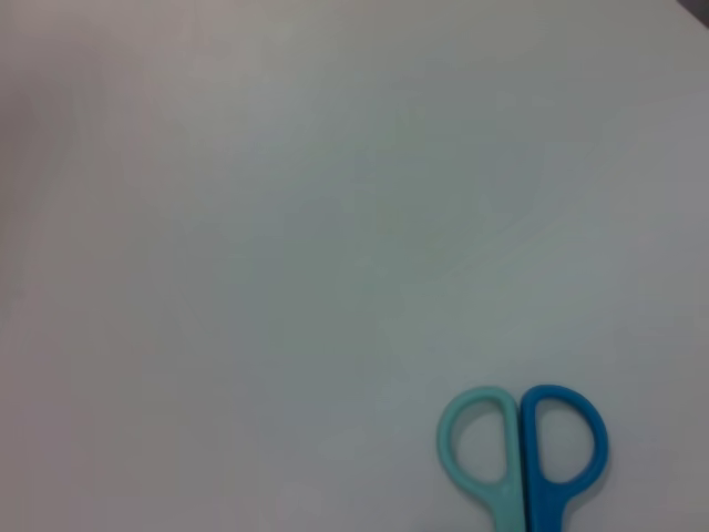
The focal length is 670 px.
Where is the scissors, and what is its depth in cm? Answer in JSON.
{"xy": [523, 488], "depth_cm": 21.9}
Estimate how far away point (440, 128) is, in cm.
25.3
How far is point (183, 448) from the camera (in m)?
0.241
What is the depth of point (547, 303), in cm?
23.3
